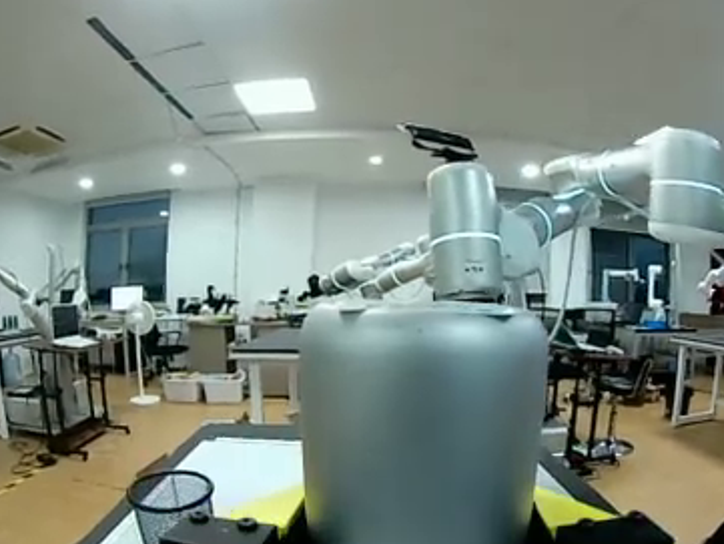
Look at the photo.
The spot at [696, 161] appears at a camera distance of 473 mm.
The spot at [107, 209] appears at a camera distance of 5610 mm.
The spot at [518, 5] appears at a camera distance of 1902 mm.
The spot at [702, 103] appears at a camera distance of 2355 mm.
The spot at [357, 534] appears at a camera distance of 73 mm.
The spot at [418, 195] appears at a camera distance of 5369 mm.
